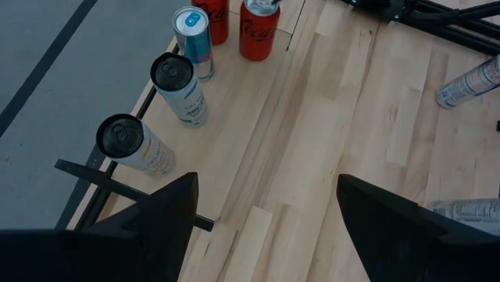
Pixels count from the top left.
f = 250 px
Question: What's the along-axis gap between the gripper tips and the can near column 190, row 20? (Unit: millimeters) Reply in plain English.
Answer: Looks like 308mm.

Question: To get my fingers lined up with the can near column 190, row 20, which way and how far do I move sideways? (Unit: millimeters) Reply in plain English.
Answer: Best guess: 101mm left.

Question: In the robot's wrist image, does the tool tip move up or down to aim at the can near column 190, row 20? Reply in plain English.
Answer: Up, as the camera sees it.

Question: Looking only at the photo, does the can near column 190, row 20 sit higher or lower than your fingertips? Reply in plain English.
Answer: The can near column 190, row 20 is higher in the photo.

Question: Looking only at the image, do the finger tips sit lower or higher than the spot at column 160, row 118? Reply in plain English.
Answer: The finger tips are lower in the image.

